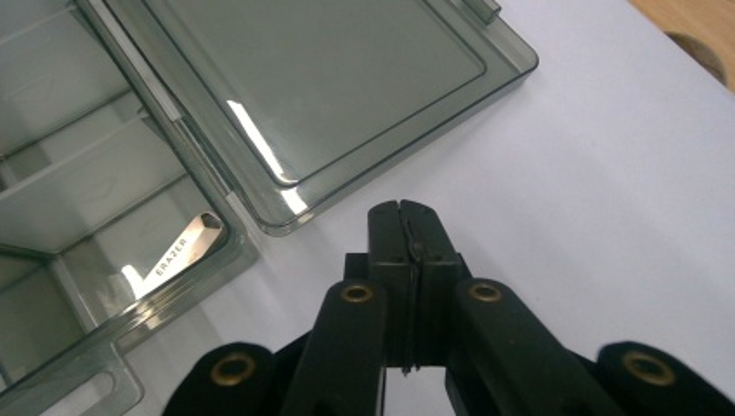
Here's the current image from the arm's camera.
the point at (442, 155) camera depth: 15.9cm
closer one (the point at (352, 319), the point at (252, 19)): The point at (352, 319)
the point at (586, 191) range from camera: 15.7cm
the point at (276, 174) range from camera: 15.1cm
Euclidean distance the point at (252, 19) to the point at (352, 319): 16.2cm
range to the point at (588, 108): 16.8cm
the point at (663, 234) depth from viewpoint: 15.3cm
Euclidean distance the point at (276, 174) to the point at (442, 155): 6.9cm
